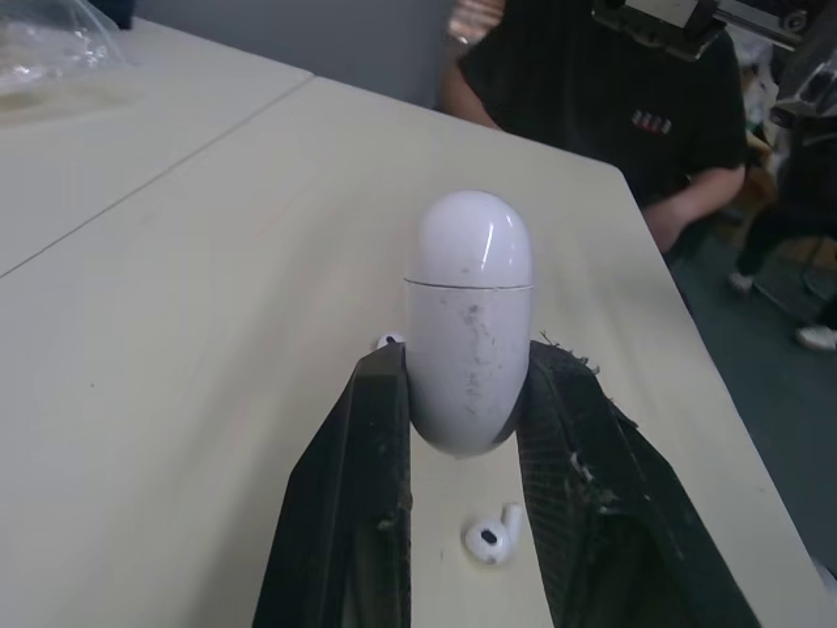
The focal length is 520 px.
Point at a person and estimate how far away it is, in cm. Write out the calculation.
Pixel: (615, 104)
Edges: (441, 85), (746, 154)
Span in pixels = √((746 - 441)² + (154 - 85)²) = 313 px
Real span ≈ 54.7 cm
Depth = focal length · real span / span in pixels = 520 · 54.7 / 313 = 90.9 cm
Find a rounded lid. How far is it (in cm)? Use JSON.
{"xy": [474, 234], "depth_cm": 7.6}
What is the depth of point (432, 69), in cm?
93.7
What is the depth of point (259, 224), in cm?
33.0
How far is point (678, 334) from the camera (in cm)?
35.9
